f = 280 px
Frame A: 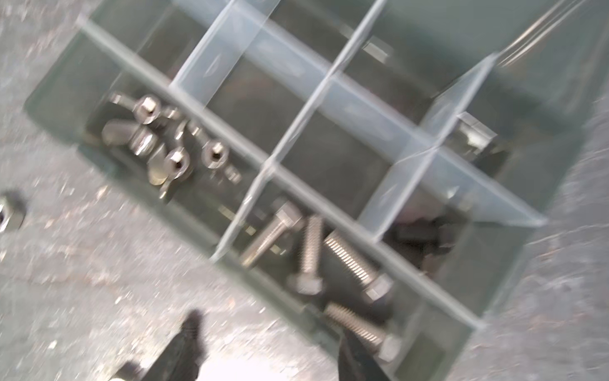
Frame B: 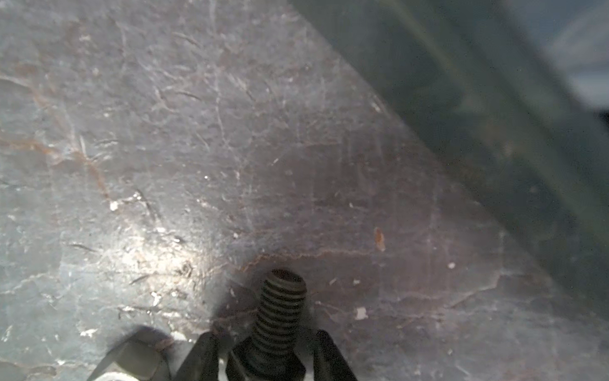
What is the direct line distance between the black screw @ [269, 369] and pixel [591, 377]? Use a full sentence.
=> The direct distance between the black screw @ [269, 369] and pixel [591, 377] works out to 111 mm.
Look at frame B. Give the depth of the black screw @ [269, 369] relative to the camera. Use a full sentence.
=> The camera is separated from the black screw @ [269, 369] by 80 mm.
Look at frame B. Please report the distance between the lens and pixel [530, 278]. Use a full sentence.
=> The depth of pixel [530, 278] is 99 mm.
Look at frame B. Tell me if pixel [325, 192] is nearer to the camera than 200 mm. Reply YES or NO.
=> YES
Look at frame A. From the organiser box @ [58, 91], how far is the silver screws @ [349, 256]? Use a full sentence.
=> A string stretched from the organiser box @ [58, 91] to the silver screws @ [349, 256] would measure 225 mm.
